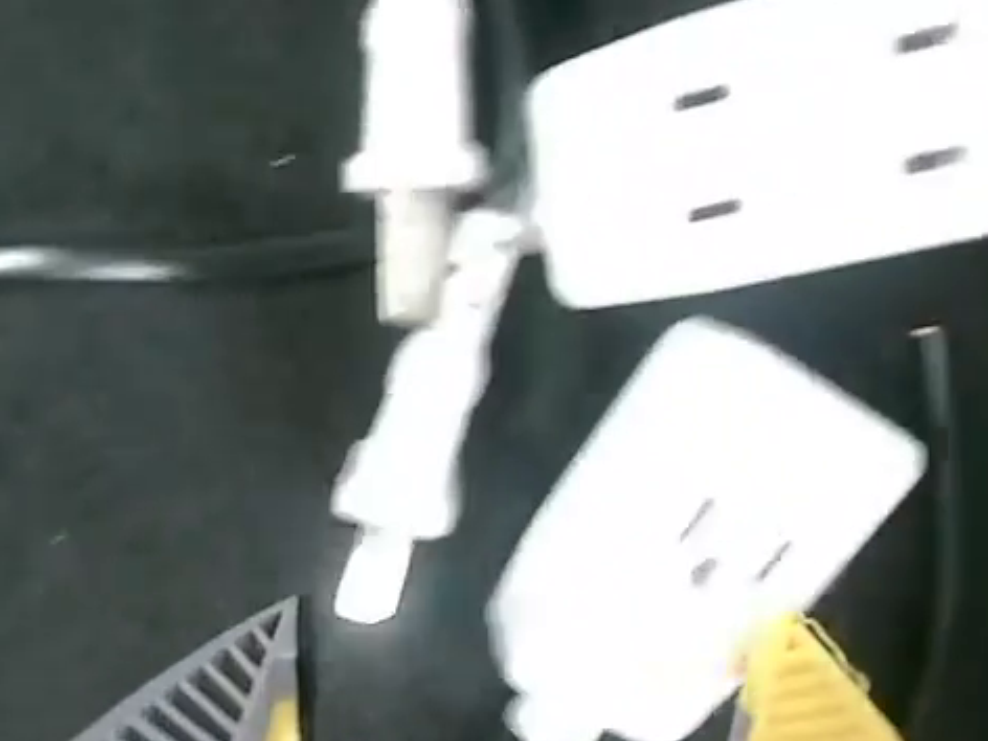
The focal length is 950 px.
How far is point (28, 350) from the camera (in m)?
0.13
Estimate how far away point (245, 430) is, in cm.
13.2
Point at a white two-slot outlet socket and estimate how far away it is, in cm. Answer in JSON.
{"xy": [767, 137], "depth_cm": 9.7}
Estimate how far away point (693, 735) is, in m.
0.13
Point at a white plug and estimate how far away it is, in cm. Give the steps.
Location: (735, 478)
Endpoints: (564, 477), (760, 620)
Size in pixels = √((760 − 564)² + (620 − 477)²) = 243 px
Actual size ≈ 2.7 cm
Depth = focal length × actual size ÷ size in pixels = 950 × 2.7 ÷ 243 = 10.6 cm
